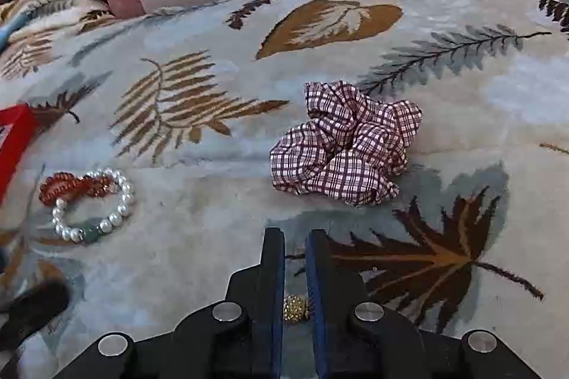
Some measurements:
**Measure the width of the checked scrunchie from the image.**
2.9 in

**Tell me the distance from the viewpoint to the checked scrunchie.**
8.5 in

